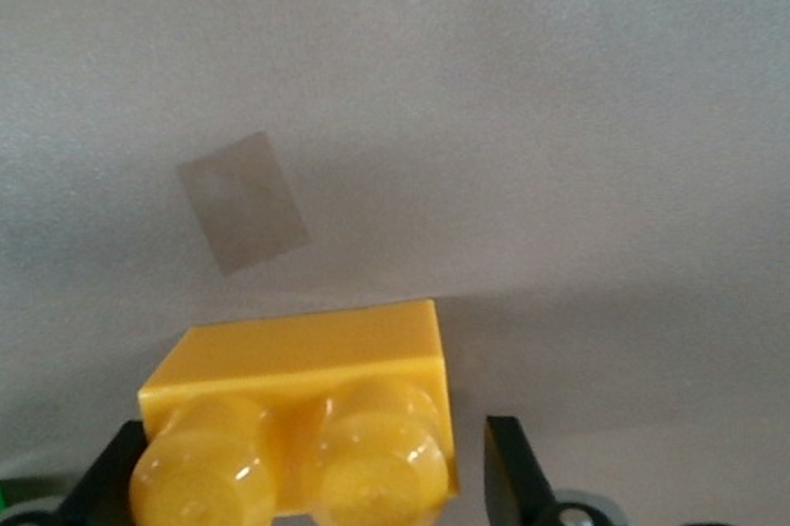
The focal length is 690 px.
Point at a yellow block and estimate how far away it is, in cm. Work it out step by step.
Position in the image: (316, 415)
Opposite edges: (144, 454), (450, 419)
Size in pixels = sqrt((450 - 144)^2 + (454 - 419)^2) = 308 px
True size: about 5.7 cm
Distance = focal length * true size / size in pixels = 690 * 5.7 / 308 = 12.8 cm
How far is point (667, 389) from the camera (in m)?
0.173
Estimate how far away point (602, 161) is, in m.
0.166
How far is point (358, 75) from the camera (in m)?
0.164
